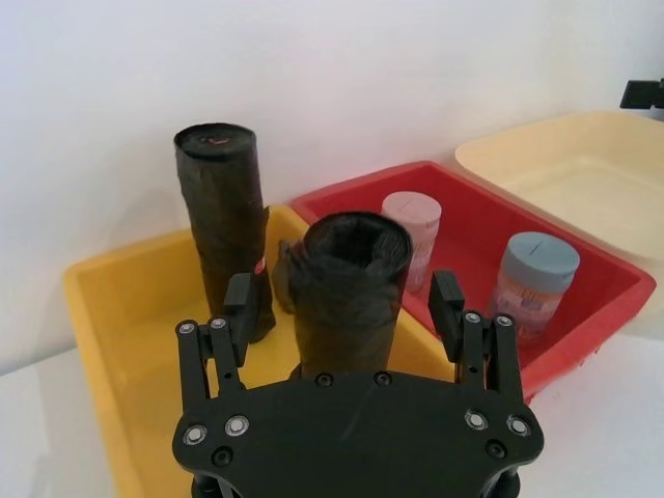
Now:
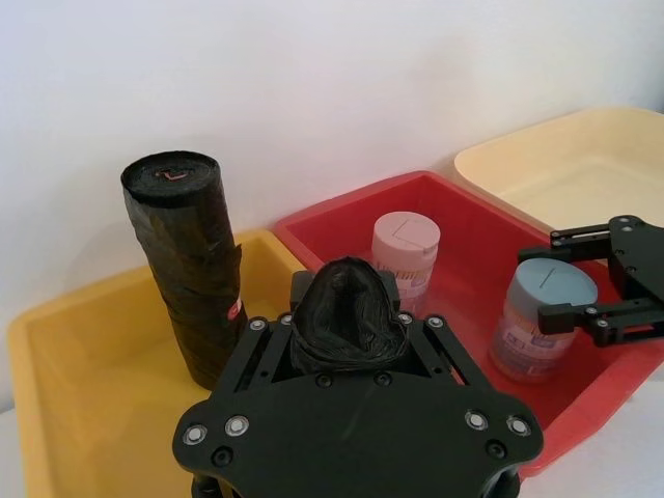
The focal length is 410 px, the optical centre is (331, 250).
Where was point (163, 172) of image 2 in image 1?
[207, 138]
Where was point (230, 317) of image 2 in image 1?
[256, 272]
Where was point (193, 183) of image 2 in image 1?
[234, 146]
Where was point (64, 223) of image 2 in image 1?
[114, 185]
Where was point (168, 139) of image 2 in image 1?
[206, 116]
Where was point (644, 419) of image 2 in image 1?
[620, 379]
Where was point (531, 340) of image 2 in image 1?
[521, 303]
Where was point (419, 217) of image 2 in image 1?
[423, 196]
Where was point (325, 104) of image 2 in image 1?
[341, 92]
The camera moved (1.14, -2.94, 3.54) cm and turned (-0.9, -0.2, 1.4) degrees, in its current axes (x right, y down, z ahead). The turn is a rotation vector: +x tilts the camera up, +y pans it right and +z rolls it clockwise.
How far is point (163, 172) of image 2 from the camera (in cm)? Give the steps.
In image 1: (207, 138)
Lens distortion: small
Corrected for the turn = (207, 138) rotated by (0.9, 0.2, -1.4) degrees = (205, 134)
Shift in x = 205 - 163 = 42 px
Pixels from centre = 205 - 331 = -126 px
Depth = (focal length * move right - pixels from centre * move ahead) / shift = (410 * 1.14 - (-126) * 3.54) / 42 = (467.4 - (-446.04)) / 42 = 913.44 / 42 = 21.7 cm
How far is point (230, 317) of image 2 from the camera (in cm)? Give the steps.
In image 1: (256, 272)
Lens distortion: small
Corrected for the turn = (256, 272) rotated by (0.9, 0.2, -1.4) degrees = (258, 267)
Shift in y = 267 - 317 = -50 px
Pixels from centre = 267 - 250 = 17 px
Depth = (focal length * move down - pixels from centre * move ahead) / shift = (410 * (-2.94) - 17 * 3.54) / (-50) = (-1205.4 - 60.18) / (-50) = -1265.58 / (-50) = 25.3 cm
